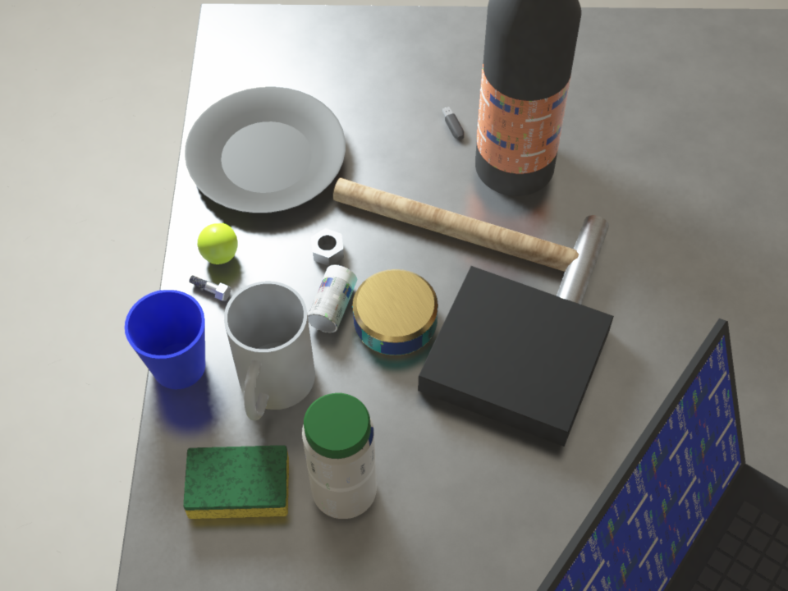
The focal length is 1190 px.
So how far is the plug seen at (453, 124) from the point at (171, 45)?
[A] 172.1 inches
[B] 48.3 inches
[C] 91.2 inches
B
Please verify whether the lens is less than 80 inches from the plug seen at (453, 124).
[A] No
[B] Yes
B
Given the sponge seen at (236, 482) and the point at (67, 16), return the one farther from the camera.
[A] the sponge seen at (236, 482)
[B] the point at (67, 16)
B
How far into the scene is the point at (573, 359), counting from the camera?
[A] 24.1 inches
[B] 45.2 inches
B
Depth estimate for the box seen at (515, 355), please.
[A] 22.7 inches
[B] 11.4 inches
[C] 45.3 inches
C
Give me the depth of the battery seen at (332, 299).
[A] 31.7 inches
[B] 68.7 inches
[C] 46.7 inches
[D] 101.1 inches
C
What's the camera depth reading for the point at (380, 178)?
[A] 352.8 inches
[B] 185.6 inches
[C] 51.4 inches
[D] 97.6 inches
C
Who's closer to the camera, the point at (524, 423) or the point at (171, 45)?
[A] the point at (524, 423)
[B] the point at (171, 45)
A
